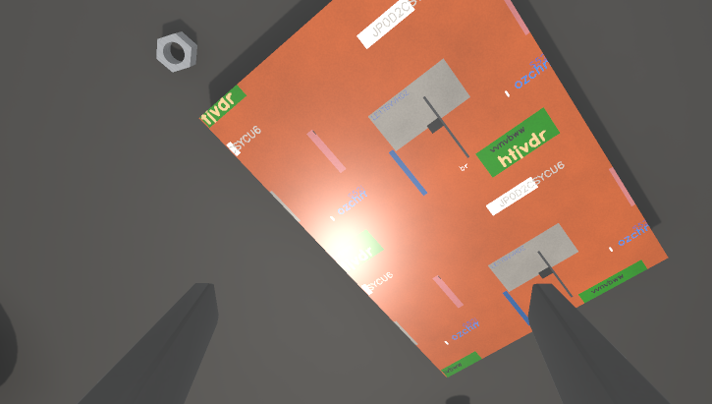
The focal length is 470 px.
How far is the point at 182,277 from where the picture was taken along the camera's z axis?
0.953 feet

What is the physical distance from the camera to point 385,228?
0.815 ft

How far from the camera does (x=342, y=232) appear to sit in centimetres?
25.0

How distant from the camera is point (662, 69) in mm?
226

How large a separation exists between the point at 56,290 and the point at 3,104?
11.8cm

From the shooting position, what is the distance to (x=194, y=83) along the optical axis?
0.781 ft

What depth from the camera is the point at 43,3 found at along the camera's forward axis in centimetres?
22.5

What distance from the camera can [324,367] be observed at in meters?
0.318

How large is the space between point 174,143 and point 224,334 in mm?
132

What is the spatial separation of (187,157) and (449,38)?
0.150 m

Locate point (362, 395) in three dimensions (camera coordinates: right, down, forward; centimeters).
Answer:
(0.5, 13.5, 32.8)

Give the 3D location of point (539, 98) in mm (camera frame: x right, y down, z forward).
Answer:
(86, -48, 216)

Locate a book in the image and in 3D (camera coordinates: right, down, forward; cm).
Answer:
(436, 157), at (4.0, -2.2, 23.0)

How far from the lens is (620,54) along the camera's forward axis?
0.224 meters

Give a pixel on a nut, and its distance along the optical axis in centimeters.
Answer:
(167, 55), 22.8 centimeters
